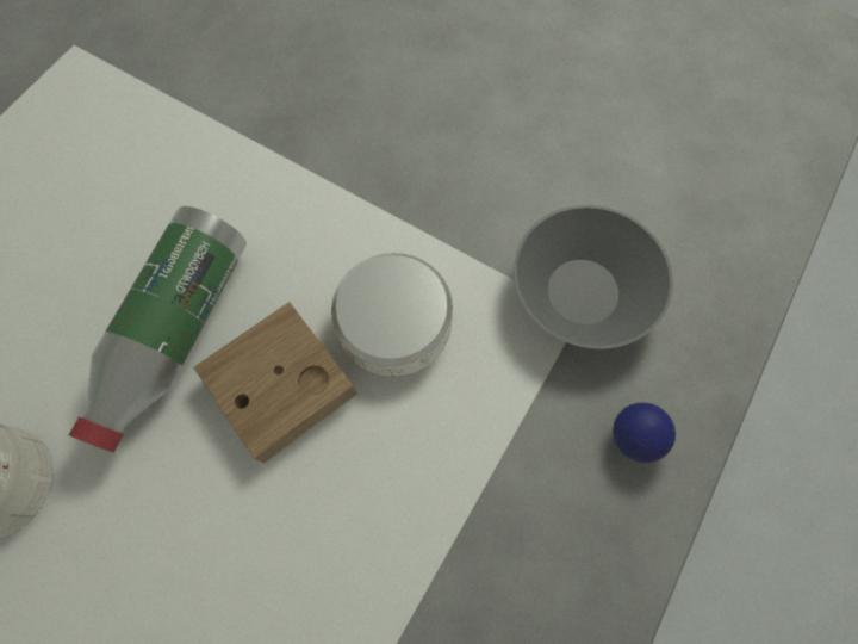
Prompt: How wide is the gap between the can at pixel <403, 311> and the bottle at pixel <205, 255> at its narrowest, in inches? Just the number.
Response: 3

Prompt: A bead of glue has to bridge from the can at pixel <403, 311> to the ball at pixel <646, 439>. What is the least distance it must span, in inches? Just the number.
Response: 5

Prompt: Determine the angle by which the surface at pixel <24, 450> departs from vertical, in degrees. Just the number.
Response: 0

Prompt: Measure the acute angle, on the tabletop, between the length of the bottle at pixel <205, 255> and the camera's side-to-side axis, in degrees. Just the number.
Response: 70

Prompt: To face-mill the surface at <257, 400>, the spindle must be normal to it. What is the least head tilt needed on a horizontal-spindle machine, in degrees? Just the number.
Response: 90

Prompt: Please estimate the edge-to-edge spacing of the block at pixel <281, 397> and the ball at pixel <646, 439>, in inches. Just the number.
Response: 7

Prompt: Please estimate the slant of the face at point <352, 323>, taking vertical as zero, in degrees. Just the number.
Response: 90

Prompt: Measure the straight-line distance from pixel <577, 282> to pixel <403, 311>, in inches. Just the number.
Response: 5

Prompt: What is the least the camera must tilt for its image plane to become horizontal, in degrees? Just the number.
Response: 21

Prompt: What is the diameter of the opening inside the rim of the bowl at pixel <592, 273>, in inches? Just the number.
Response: 4

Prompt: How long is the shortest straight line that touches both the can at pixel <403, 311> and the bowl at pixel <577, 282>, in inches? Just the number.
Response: 2

